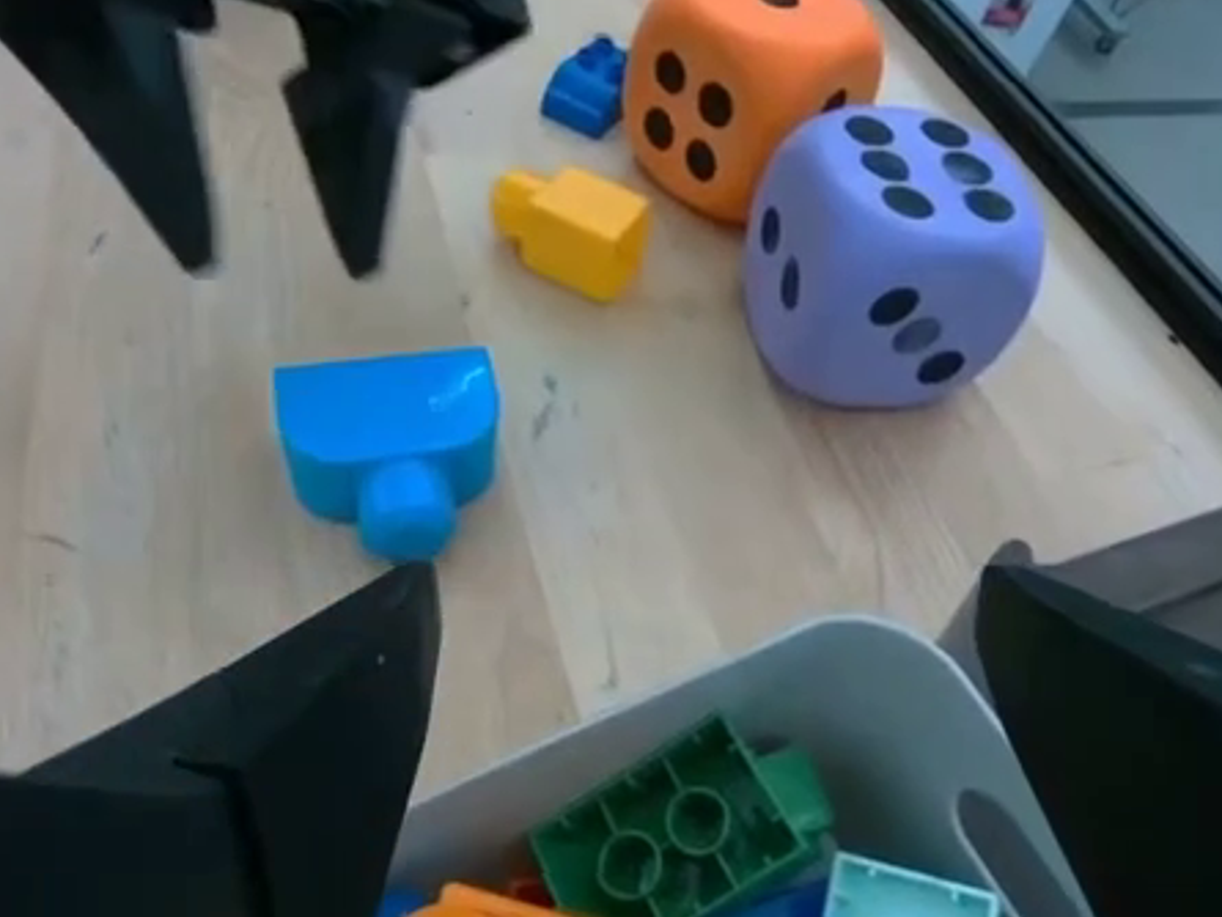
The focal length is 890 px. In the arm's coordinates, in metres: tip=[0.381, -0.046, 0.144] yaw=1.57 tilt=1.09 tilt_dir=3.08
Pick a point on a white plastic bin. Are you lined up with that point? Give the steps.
White plastic bin: at (849, 690)
Where the gripper would land if lowered straight down: (629, 843)
Error right in the picture ≈ 0.047 m
Error up in the picture ≈ 0.031 m
Picture right, in the arm's axes = (cos(yaw), sin(yaw)) = (cos(1.57), sin(1.57)) = (0.001, 1.000)
Picture up, in the arm's axes = (-sin(yaw), cos(yaw)) = (-1.000, 0.001)
Move = error right × picture right + error up × picture up = 0.047 × (0.001, 1.000) + 0.031 × (-1.000, 0.001) = (-0.031, 0.047) m
Goal = tip + move = (0.381, -0.046) + (-0.031, 0.047) = (0.350, 0.001) m
Distance to move = √((-0.031)² + 0.047²) = 0.056 m
Lined up (within 0.02 m)? 0.056 ≥ 0.02, so no
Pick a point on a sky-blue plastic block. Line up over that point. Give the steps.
Sky-blue plastic block: at (391, 415)
Where the gripper would land if lowered straight down: (629, 843)
Error right in the picture ≈ -0.068 m
Error up in the picture ≈ 0.116 m
Picture right, in the arm's axes = (cos(yaw), sin(yaw)) = (cos(1.57), sin(1.57)) = (0.001, 1.000)
Picture up, in the arm's axes = (-sin(yaw), cos(yaw)) = (-1.000, 0.001)
Move = error right × picture right + error up × picture up = -0.068 × (0.001, 1.000) + 0.116 × (-1.000, 0.001) = (-0.116, -0.068) m
Goal = tip + move = (0.381, -0.046) + (-0.116, -0.068) = (0.265, -0.114) m
Distance to move = √((-0.116)² + (-0.068)²) = 0.134 m
Already lined up (within 0.02 m)? 0.134 ≥ 0.02, so no
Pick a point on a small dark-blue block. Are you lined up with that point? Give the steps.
Small dark-blue block: at (580, 102)
Where the gripper would land if lowered straight down: (629, 843)
Error right in the picture ≈ -0.023 m
Error up in the picture ≈ 0.321 m
Picture right, in the arm's axes = (cos(yaw), sin(yaw)) = (cos(1.57), sin(1.57)) = (0.001, 1.000)
Picture up, in the arm's axes = (-sin(yaw), cos(yaw)) = (-1.000, 0.001)
Move = error right × picture right + error up × picture up = -0.023 × (0.001, 1.000) + 0.321 × (-1.000, 0.001) = (-0.321, -0.023) m
Goal = tip + move = (0.381, -0.046) + (-0.321, -0.023) = (0.060, -0.069) m
Distance to move = √((-0.321)² + (-0.023)²) = 0.322 m
Lined up (within 0.02 m)? 0.322 ≥ 0.02, so no
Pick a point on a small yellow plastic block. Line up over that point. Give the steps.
Small yellow plastic block: at (575, 221)
Where the gripper would land if lowered straight down: (629, 843)
Error right in the picture ≈ -0.021 m
Error up in the picture ≈ 0.214 m
Picture right, in the arm's axes = (cos(yaw), sin(yaw)) = (cos(1.57), sin(1.57)) = (0.001, 1.000)
Picture up, in the arm's axes = (-sin(yaw), cos(yaw)) = (-1.000, 0.001)
Move = error right × picture right + error up × picture up = -0.021 × (0.001, 1.000) + 0.214 × (-1.000, 0.001) = (-0.214, -0.021) m
Goal = tip + move = (0.381, -0.046) + (-0.214, -0.021) = (0.167, -0.067) m
Distance to move = √((-0.214)² + (-0.021)²) = 0.215 m
Already lined up (within 0.02 m)? 0.215 ≥ 0.02, so no
